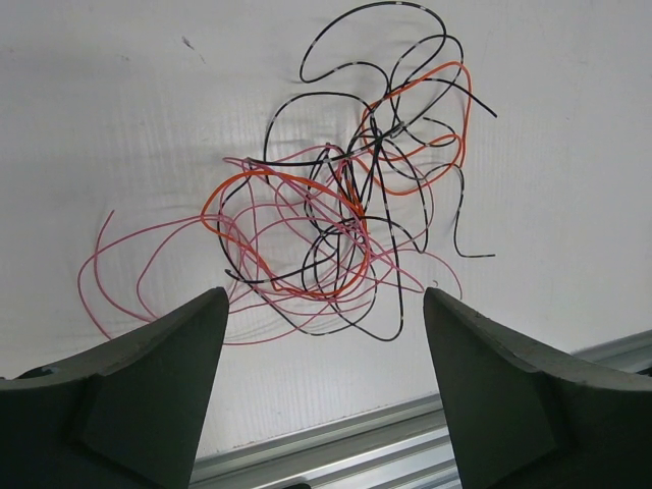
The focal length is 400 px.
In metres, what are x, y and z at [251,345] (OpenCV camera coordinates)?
(-0.046, 0.064, 0.278)

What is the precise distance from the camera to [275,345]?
28.4 centimetres

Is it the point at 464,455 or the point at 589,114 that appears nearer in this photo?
the point at 464,455

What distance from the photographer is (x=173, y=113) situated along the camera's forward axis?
8.84 inches

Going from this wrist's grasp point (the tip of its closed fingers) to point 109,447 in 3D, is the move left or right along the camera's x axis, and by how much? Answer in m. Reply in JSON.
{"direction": "left", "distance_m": 0.036}

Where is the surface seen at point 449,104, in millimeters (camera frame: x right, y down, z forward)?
(95, -107, 278)

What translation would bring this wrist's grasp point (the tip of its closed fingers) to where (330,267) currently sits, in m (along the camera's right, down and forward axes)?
(0.011, -0.008, 0.132)

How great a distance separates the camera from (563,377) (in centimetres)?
6.6

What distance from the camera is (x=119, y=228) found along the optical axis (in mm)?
231

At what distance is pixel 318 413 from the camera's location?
312 millimetres

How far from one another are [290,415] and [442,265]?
166 millimetres

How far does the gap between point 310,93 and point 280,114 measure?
0.023 m

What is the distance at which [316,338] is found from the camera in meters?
0.293

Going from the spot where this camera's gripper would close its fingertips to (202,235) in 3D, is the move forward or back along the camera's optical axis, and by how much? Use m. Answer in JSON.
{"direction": "forward", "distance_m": 0.098}

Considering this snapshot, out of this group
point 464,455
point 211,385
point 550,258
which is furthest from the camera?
point 550,258

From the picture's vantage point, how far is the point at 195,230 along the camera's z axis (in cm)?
24.5

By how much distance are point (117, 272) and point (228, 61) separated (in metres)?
0.140

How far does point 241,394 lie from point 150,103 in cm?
20.1

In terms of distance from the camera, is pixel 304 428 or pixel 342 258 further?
pixel 304 428

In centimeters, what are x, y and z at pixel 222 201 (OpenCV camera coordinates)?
(-5.9, -3.3, 24.6)

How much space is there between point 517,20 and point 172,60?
0.240 meters

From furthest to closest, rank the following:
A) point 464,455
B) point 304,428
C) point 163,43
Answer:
1. point 304,428
2. point 163,43
3. point 464,455

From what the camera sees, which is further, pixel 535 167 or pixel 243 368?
pixel 535 167

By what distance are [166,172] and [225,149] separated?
0.037 m

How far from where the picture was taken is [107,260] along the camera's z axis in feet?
0.766

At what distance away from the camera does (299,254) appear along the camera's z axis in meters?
0.271

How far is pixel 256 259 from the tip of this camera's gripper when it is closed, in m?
0.120
